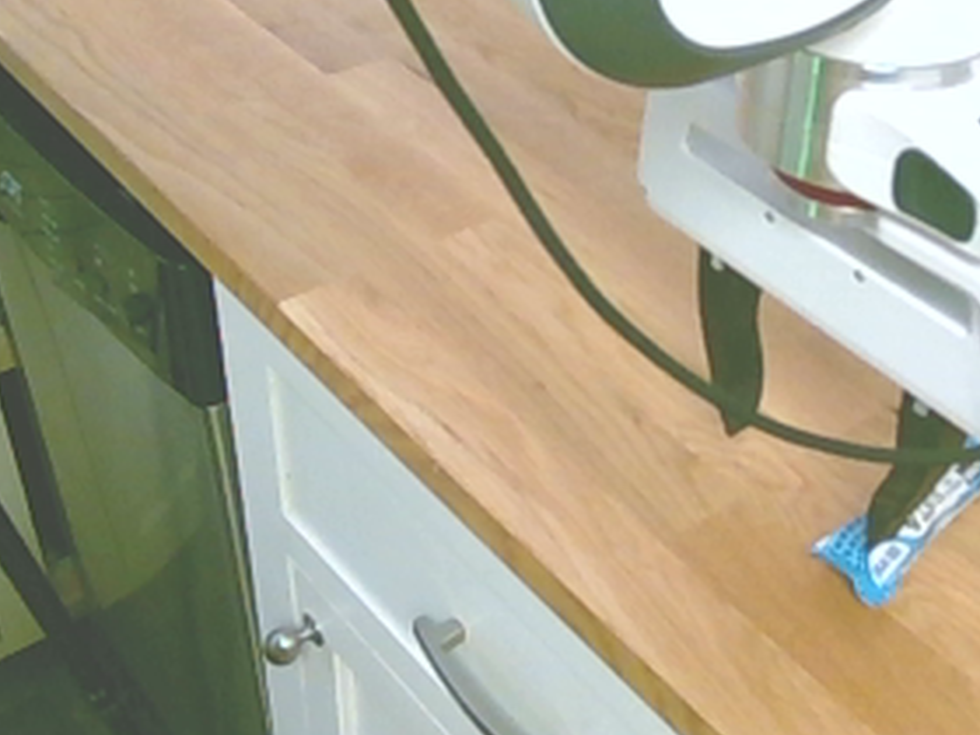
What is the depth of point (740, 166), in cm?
51.2
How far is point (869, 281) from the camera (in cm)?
47.8
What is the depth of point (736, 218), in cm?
52.2
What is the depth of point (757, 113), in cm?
45.1
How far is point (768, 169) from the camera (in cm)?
50.1
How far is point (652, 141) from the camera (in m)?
0.54
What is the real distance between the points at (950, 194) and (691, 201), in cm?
14.9
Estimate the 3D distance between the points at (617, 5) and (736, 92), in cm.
16.2
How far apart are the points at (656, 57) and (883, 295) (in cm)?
15.8
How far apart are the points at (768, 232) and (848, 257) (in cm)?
4.1
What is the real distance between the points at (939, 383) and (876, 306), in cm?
3.5
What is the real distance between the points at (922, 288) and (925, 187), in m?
0.05
